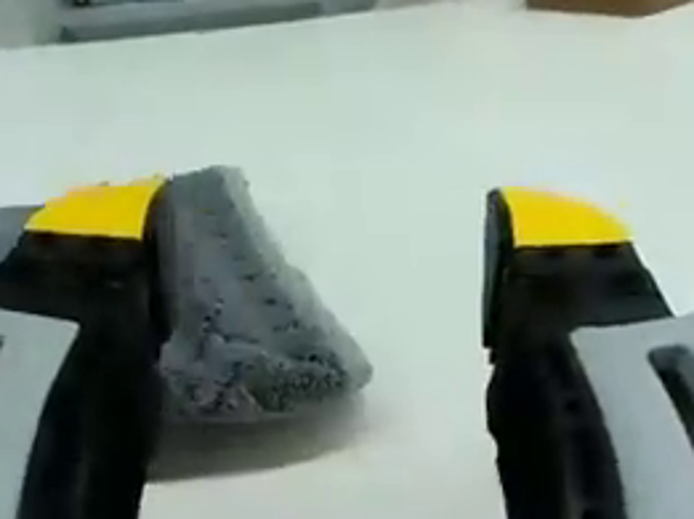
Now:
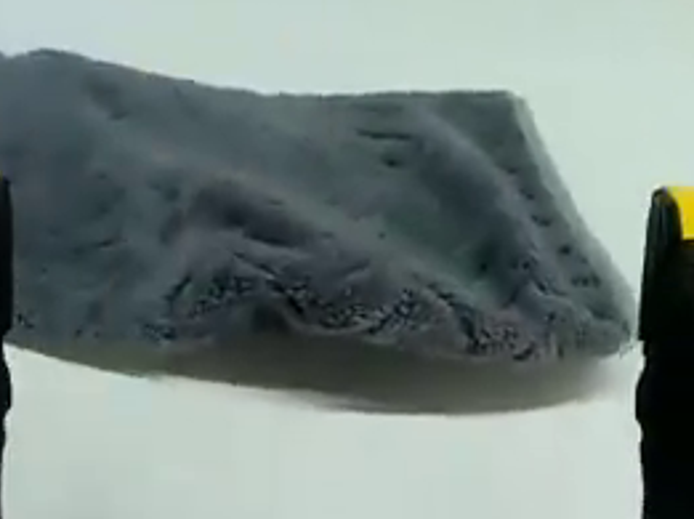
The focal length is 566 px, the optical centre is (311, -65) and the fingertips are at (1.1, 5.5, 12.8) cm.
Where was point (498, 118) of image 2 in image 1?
[210, 191]
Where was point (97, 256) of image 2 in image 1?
out of view
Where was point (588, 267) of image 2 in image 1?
[293, 313]
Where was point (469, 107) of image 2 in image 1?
[182, 186]
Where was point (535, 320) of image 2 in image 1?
[218, 370]
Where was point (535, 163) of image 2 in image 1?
[245, 227]
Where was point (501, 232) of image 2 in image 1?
[189, 291]
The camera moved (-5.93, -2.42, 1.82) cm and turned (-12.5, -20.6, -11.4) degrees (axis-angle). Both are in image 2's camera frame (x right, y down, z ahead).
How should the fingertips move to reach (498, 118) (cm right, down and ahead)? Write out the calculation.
Match in image 1: (210, 191)
Lens distortion: too large to triangulate
Depth by eye: about 23.8 cm
Right of the camera: about 8.5 cm
Down from the camera: about 8.3 cm
Offset = (right, down, depth) - fingertips = (8.5, 8.3, 23.8) - (1.1, 5.5, 12.8) = (7.4, 2.8, 11.0) cm
Between the fingers? no
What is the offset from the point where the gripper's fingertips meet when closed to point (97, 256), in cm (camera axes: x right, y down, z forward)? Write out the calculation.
Match in image 1: out of view, so can't triangulate
Depth by eye: about 15.5 cm
Right of the camera: about -7.1 cm
Down from the camera: about 10.6 cm
Offset = (right, down, depth) - fingertips = (-7.1, 10.6, 15.5) - (1.1, 5.5, 12.8) = (-8.2, 5.1, 2.7) cm
Between the fingers? no
